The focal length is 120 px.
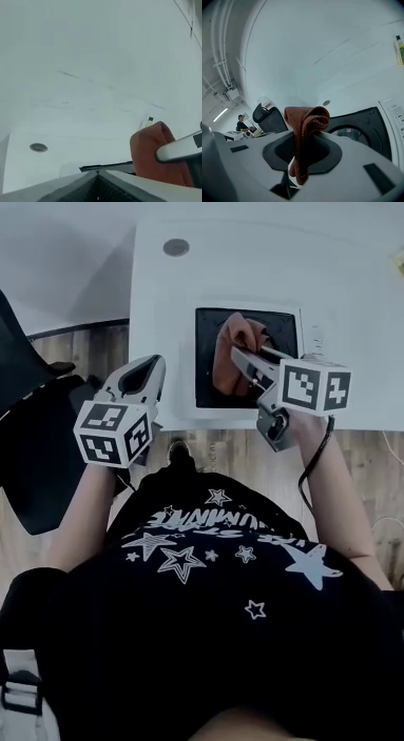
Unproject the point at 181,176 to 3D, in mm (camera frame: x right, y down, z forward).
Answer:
(126, 115, 154)

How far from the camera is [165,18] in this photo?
940mm

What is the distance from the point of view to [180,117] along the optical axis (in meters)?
1.385

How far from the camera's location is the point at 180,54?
115.3cm

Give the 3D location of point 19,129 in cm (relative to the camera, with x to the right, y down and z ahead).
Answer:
(-36.0, 12.2, 48.0)

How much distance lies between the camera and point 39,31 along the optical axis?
1.519 ft

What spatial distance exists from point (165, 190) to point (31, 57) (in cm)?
57.4

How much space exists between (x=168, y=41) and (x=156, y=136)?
44.03 inches

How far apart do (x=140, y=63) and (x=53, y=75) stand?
0.577 meters

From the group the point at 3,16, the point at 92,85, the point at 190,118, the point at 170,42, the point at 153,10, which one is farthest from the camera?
the point at 190,118

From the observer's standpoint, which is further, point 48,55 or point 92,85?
point 92,85

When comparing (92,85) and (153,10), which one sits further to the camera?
(153,10)

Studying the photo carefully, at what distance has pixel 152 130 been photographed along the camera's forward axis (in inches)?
7.67

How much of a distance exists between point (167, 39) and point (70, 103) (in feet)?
3.278

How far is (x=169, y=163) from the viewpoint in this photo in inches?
6.51

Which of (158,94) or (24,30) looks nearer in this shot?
(24,30)

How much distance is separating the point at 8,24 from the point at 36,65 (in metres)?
0.211

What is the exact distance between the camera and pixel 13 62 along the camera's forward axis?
430mm

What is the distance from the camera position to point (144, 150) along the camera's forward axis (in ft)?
0.617

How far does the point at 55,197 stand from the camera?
55 millimetres

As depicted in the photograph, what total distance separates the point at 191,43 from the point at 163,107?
985 millimetres

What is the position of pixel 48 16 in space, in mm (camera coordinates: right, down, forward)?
(-224, -377, 472)

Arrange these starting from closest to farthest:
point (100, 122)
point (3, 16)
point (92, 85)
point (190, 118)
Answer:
point (3, 16)
point (92, 85)
point (100, 122)
point (190, 118)
